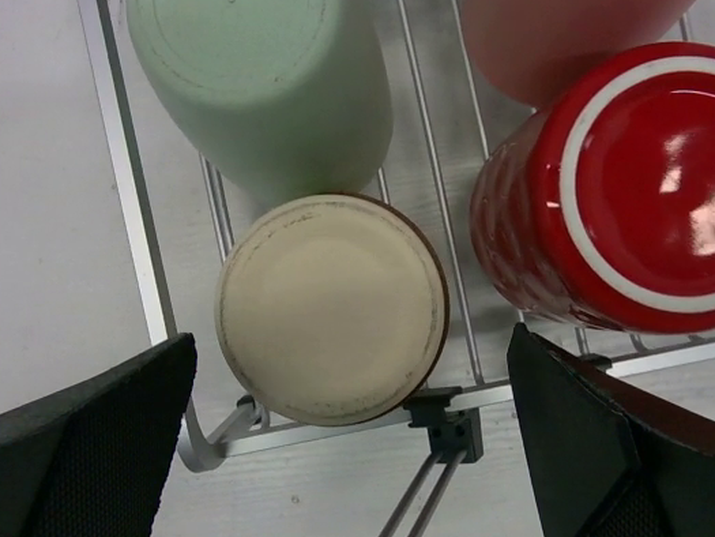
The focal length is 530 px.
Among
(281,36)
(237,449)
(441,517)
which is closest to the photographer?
(281,36)

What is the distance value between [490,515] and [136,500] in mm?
213

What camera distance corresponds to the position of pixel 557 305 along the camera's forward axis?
0.170 meters

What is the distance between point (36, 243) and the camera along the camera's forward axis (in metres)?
0.288

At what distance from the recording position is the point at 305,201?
0.146 meters

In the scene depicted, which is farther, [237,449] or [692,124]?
[237,449]

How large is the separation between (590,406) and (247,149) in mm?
106

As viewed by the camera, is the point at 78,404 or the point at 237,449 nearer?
the point at 78,404

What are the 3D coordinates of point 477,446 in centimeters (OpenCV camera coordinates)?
(4.8, 7.1, 20.7)

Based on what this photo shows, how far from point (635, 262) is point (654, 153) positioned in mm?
31

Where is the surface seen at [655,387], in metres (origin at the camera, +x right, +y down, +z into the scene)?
(0.155, 0.062, 0.266)

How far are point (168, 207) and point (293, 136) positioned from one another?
0.163 meters

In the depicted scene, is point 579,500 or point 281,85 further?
point 281,85

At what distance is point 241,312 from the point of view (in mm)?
145

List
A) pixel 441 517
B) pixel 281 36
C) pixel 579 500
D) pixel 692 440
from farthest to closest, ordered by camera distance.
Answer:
1. pixel 441 517
2. pixel 281 36
3. pixel 579 500
4. pixel 692 440

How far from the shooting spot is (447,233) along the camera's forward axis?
0.268 metres

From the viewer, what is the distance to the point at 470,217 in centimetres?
22.2

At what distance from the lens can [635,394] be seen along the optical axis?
0.319 ft

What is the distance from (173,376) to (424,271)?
0.070 metres

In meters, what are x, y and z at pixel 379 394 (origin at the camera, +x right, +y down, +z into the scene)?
(0.006, 0.034, 0.144)

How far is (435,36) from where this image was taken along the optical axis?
0.276 metres

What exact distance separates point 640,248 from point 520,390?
51 millimetres

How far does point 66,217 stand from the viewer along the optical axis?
0.942 feet
